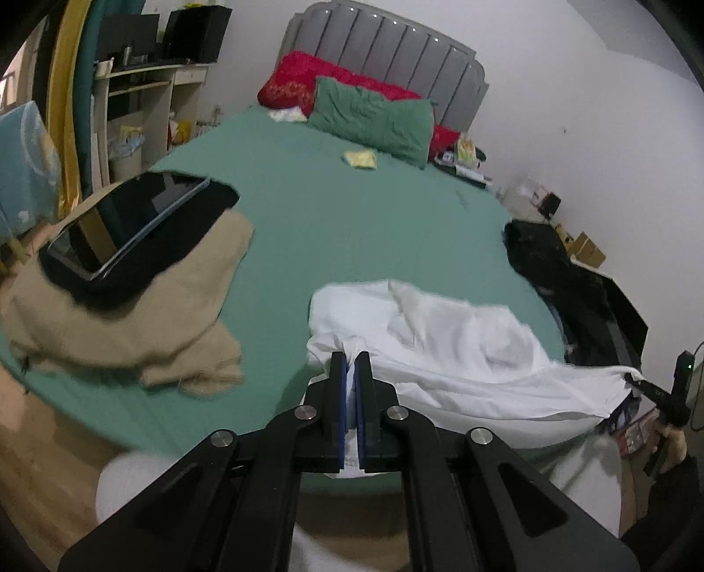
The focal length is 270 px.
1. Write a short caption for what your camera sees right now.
Gripper handling cloth in a bedroom
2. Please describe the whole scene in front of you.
I'm facing a bed with a green sheet, a grey padded headboard, and red and green pillows. My gripper is at a white piece of fabric near the foot of the bed, and another gripper held by a hand is at its right end. Tan and black cloth with a shiny dark-screened device on top is on the left, with a desk beyond it, and dark items lie along the right side.
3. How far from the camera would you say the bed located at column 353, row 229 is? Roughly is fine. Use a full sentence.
In camera coordinates, the bed located at column 353, row 229 has a depth of 56 cm.
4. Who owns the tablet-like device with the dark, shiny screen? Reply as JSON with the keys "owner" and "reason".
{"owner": null, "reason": "The photo doesn't show who the device belongs to."}
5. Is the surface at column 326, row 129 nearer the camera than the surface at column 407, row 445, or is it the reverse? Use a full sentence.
Of the surface at column 326, row 129 and the surface at column 407, row 445, the shallower in depth is the surface at column 407, row 445.
